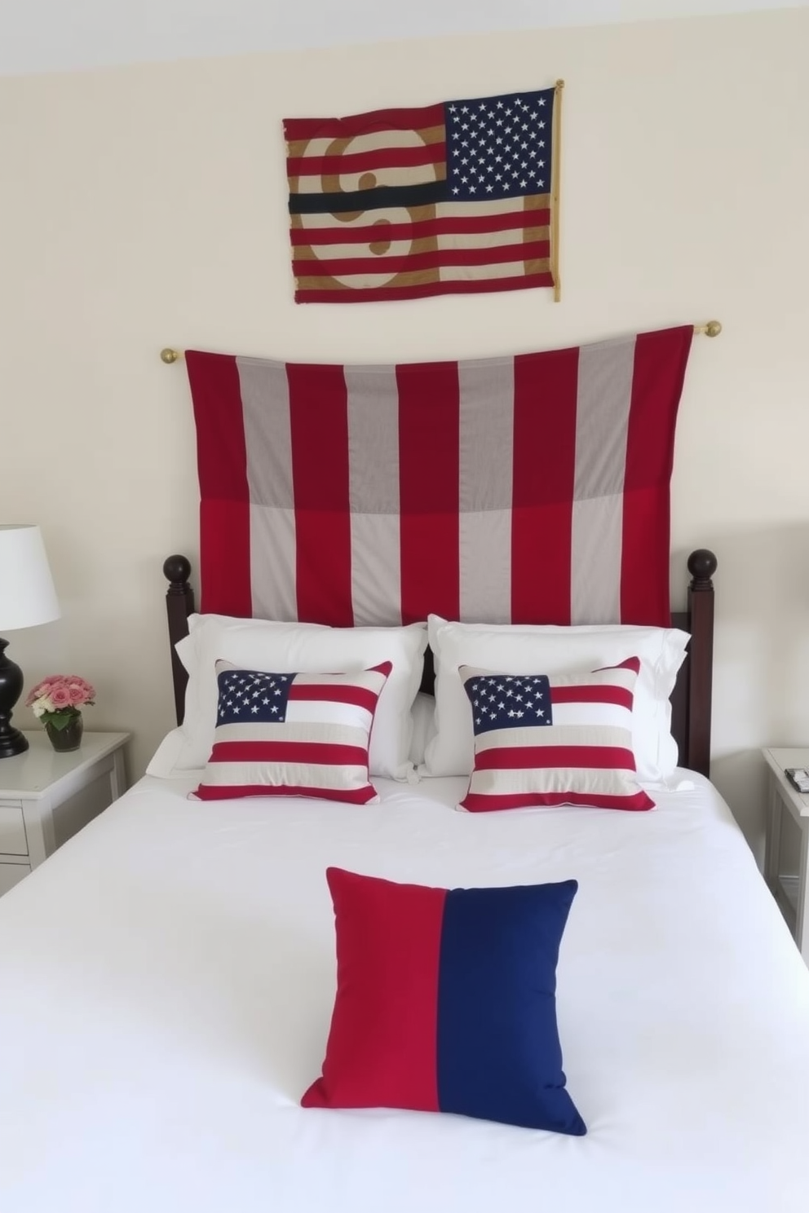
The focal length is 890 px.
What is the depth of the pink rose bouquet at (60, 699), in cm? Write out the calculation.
Edges: (35, 717), (87, 682)
Actual span ≈ 17.6 cm
Span in the image = √((87 − 35)² + (717 − 682)²) = 63 px
Depth = focal length × actual span / span in the image = 890 × 17.6 / 63 = 248.6 cm
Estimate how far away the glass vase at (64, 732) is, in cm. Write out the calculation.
Edges: (62, 712), (62, 752)
Actual span ≈ 11.4 cm
Span in the image = 752 − 712 = 40 px
Depth = focal length × actual span / span in the image = 890 × 11.4 / 40 = 253.7 cm
